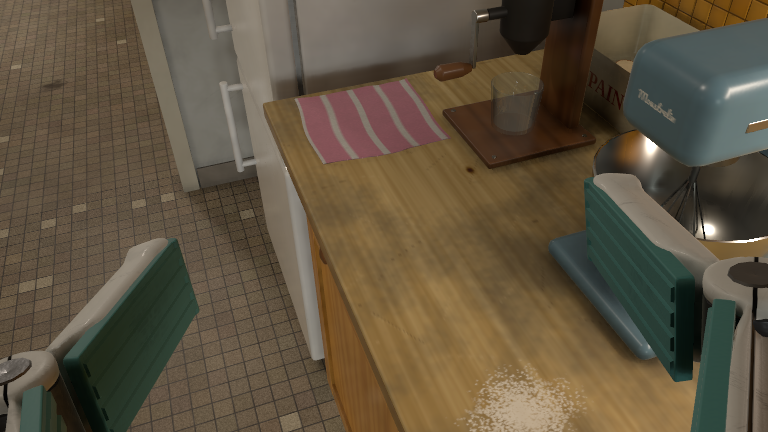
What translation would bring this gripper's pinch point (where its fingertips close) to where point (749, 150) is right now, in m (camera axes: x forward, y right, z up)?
(0.402, 0.329, 0.071)

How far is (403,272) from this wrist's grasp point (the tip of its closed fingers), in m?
0.611

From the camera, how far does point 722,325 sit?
0.341ft

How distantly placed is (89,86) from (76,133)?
1.420ft

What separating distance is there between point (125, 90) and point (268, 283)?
1.552 m

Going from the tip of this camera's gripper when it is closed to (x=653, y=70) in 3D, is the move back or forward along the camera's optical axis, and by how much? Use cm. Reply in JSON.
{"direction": "forward", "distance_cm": 40.0}

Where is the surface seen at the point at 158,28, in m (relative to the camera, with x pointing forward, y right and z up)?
(2.019, -0.712, 0.592)

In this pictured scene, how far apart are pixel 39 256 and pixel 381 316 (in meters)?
1.839

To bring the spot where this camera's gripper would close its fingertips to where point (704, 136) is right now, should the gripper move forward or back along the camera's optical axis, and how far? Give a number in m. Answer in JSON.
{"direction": "forward", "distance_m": 0.373}

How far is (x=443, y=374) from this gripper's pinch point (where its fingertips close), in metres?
0.518

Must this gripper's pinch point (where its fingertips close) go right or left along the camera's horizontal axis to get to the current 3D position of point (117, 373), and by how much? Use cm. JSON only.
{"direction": "left", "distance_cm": 5.8}

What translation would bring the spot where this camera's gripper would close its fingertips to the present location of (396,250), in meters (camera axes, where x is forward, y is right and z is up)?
(0.639, 0.016, -0.031)

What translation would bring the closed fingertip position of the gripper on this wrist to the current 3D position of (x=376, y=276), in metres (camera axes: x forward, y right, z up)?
(0.604, -0.008, -0.061)

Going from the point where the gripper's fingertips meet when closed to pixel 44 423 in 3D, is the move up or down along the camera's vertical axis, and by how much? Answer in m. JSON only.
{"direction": "down", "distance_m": 0.024}

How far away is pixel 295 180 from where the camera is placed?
3.070 feet

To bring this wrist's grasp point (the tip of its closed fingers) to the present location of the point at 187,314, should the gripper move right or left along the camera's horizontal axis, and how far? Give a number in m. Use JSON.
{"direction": "left", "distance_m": 0.055}

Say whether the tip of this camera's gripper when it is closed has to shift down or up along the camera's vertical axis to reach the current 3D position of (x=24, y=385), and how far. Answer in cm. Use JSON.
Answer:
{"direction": "down", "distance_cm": 1.9}

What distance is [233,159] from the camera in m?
2.412

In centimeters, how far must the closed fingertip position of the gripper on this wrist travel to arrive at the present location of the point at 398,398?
50.1

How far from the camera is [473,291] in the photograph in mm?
753
